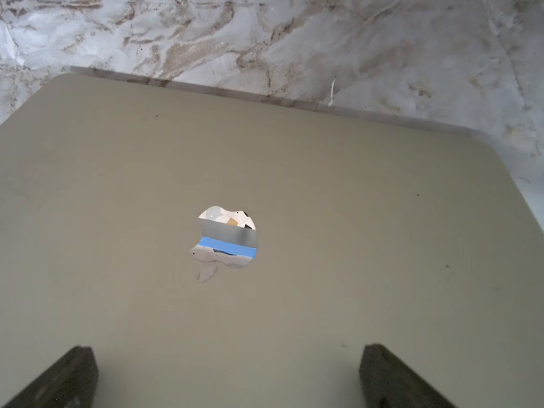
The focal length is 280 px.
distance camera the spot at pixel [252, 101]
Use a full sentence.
The spot at pixel [252, 101] sits 193 mm from the camera.
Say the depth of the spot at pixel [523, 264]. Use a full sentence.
Seen from the camera, the spot at pixel [523, 264] lies at a depth of 136 mm.
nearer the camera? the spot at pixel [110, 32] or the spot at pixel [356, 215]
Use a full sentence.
From the camera's viewpoint, the closer of the spot at pixel [110, 32] and the spot at pixel [356, 215] is the spot at pixel [356, 215].
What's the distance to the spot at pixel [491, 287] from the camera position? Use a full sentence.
Seen from the camera, the spot at pixel [491, 287] lies at a depth of 124 mm.
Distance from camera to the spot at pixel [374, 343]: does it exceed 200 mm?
no
